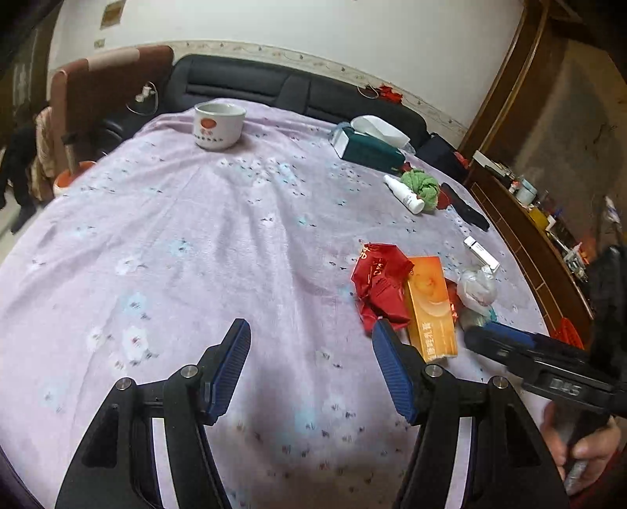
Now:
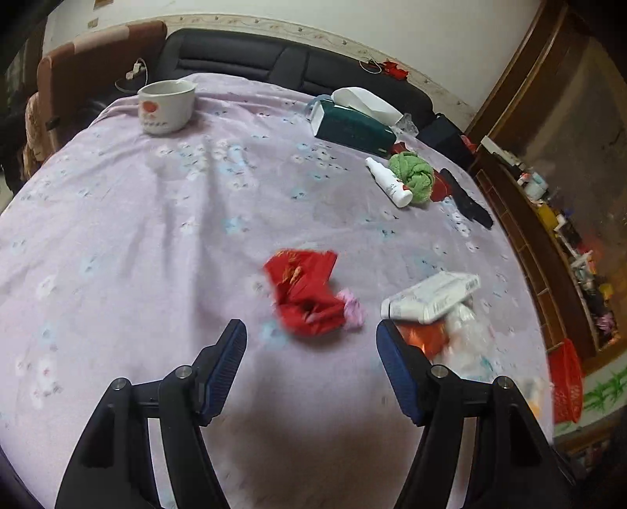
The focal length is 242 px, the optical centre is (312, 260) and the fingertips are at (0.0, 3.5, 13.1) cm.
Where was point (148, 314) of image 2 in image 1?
[253, 284]
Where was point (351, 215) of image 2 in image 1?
[381, 218]
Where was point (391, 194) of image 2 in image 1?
[408, 203]
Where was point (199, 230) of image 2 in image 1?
[281, 223]
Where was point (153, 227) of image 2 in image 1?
[238, 219]
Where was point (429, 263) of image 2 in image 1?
[443, 254]
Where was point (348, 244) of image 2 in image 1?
[385, 238]
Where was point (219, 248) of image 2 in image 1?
[299, 236]
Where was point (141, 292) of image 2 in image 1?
[241, 268]
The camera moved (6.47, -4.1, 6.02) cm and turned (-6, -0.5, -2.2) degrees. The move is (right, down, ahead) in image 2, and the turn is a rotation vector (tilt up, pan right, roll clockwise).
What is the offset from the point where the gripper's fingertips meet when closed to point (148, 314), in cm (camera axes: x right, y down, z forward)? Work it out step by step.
Same point in image 1: (253, 284)
Lens distortion: too large to triangulate
Estimated depth ≈ 13.7 cm
Right of the camera ≈ -11.4 cm
Down from the camera ≈ 3.7 cm
Offset = (right, down, depth) − fingertips = (-11.4, 3.7, 13.7) − (0.0, 3.5, 13.1) = (-11.4, 0.2, 0.6) cm
Is that point where the fingertips would close? no
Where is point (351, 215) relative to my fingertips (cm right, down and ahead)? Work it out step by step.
Same point in image 1: (381, 218)
Lens distortion: too large to triangulate
Estimated depth ≈ 27.4 cm
Right of the camera ≈ 4.5 cm
Down from the camera ≈ -5.3 cm
Offset = (right, down, depth) − fingertips = (4.5, -5.3, 27.4) − (0.0, 3.5, 13.1) = (4.5, -8.8, 14.3) cm
Is that point where the fingertips would close? no
